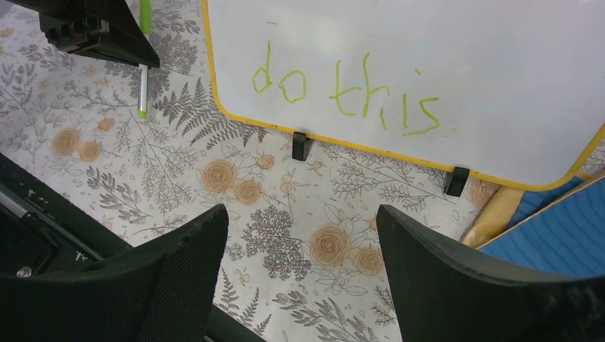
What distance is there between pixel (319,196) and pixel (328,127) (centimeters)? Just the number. 7.3
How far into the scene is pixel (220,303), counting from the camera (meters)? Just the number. 0.306
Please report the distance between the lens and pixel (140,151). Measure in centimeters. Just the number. 37.1
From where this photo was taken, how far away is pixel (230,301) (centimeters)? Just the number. 30.6
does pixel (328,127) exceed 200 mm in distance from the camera Yes.
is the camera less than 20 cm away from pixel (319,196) No.
